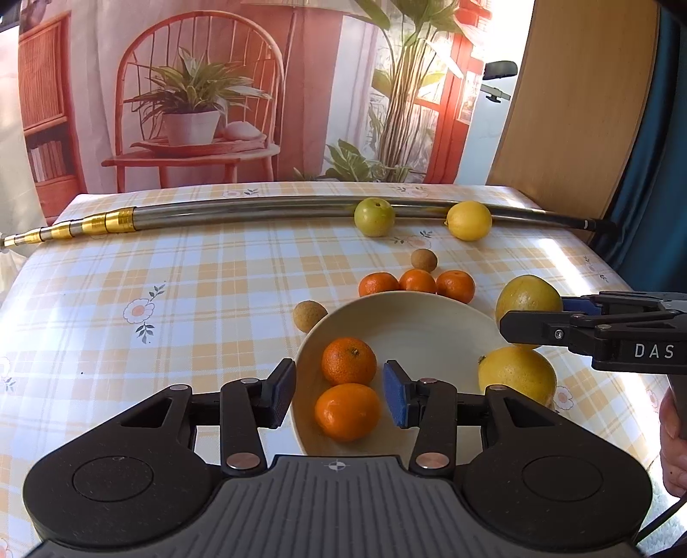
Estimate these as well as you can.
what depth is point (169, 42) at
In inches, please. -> ~18 inches
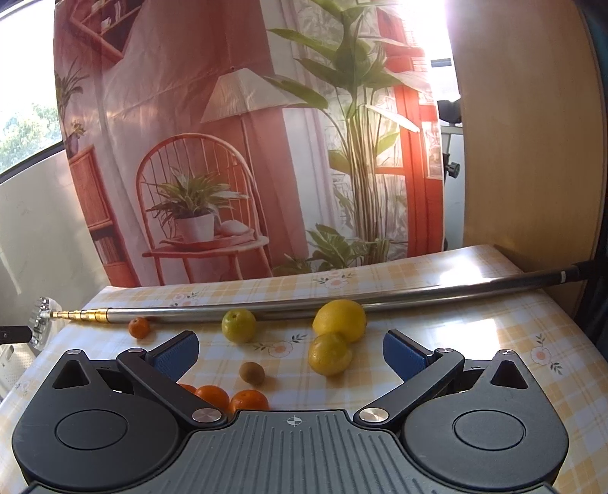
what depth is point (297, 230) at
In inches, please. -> ~31 inches
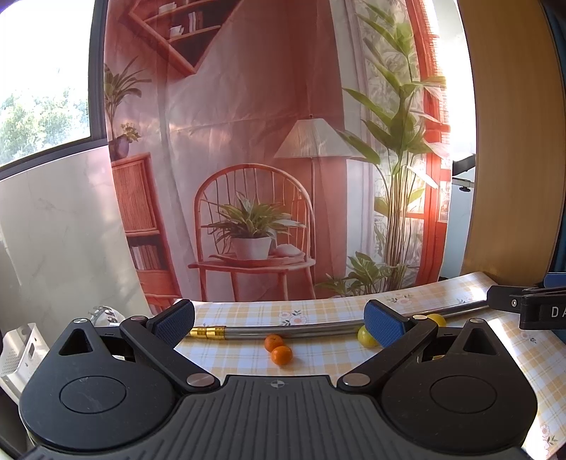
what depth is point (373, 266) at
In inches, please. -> ~36 inches
